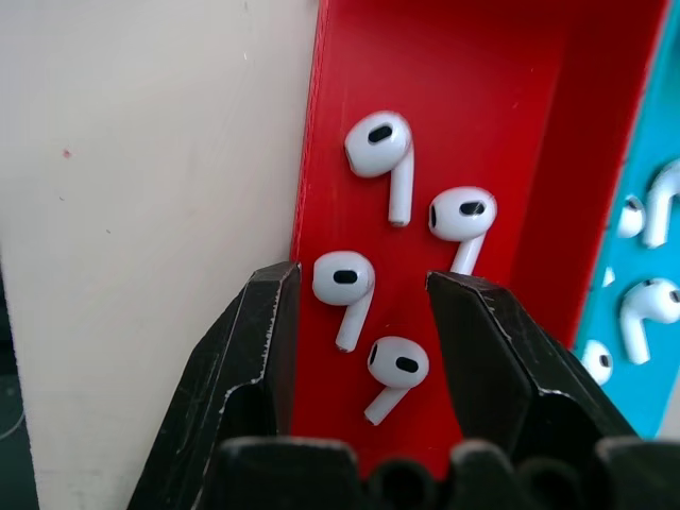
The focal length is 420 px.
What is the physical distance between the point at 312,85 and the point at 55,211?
7.7 cm

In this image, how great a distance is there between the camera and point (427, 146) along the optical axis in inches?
4.73

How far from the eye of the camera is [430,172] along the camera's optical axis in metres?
0.12

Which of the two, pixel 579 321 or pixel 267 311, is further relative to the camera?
pixel 579 321

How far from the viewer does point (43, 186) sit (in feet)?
0.36

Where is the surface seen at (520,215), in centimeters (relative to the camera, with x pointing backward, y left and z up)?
(-12.9, -5.7, 1.2)

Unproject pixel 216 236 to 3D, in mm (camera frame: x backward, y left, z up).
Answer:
(-120, 34, 5)

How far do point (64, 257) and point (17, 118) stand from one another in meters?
0.04

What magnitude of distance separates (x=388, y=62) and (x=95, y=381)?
0.411 feet

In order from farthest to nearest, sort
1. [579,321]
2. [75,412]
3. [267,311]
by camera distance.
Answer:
1. [75,412]
2. [579,321]
3. [267,311]

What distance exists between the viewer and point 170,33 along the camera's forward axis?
10.7 centimetres

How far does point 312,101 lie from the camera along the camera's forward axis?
0.11 m

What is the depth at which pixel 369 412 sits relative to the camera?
0.13 m

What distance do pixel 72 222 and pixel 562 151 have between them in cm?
13.7

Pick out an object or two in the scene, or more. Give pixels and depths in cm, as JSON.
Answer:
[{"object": "red tray", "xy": [319, 126], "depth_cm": 11.5}]

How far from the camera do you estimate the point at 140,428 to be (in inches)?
5.10

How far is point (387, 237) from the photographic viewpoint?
0.408 ft
